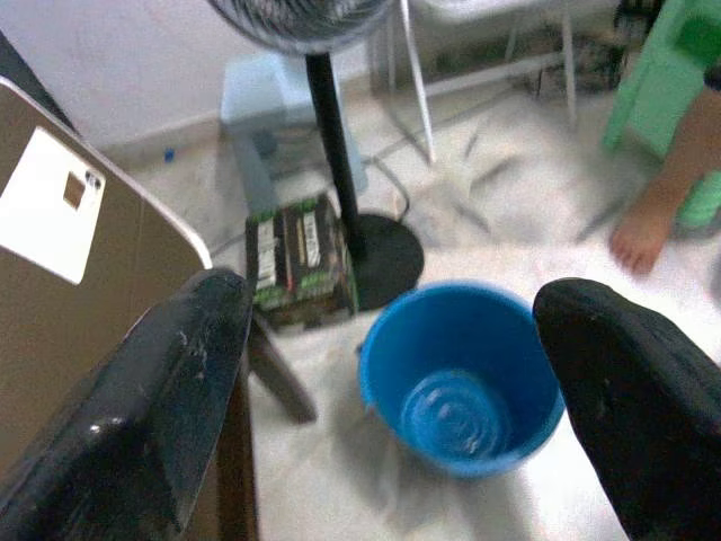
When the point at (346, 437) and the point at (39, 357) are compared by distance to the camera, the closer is the point at (39, 357).
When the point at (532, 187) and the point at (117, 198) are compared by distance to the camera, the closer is the point at (117, 198).
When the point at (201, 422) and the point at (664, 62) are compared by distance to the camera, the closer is the point at (201, 422).
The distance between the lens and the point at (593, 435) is 8.2 cm.
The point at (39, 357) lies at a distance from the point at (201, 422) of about 18.9 cm.
